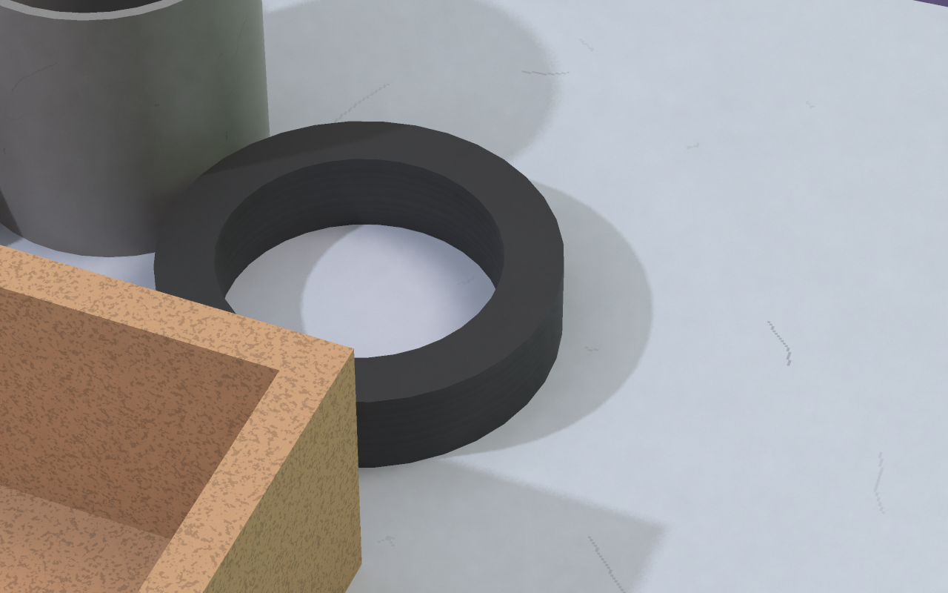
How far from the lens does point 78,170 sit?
836 millimetres

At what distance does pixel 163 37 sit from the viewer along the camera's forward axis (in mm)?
810

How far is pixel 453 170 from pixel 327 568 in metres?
0.140

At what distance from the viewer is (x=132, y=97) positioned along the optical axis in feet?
2.690

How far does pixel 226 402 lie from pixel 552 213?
0.442 ft

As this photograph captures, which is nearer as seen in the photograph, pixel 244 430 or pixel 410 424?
pixel 244 430

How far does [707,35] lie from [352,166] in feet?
0.435

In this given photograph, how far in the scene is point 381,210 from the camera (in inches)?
33.99

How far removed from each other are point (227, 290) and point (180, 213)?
0.088 ft

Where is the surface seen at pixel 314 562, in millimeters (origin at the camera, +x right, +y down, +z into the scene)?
(-38, 63, 741)

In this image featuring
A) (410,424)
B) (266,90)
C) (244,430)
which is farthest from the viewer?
(266,90)

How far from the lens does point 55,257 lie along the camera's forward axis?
858 millimetres

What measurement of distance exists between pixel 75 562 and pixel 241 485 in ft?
0.311

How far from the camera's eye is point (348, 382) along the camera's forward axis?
0.729 metres

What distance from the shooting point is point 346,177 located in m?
0.855

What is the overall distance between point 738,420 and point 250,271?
14.0 centimetres

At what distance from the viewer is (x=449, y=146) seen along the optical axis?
2.803ft

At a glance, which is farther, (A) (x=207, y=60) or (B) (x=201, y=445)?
(A) (x=207, y=60)

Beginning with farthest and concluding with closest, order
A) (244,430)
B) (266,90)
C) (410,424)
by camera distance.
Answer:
(266,90), (410,424), (244,430)

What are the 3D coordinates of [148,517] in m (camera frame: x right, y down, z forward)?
(-0.080, 0.055, 0.778)

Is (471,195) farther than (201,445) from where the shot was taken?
Yes

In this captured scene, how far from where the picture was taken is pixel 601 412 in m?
0.816

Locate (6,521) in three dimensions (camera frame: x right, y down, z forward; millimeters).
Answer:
(-116, 56, 784)
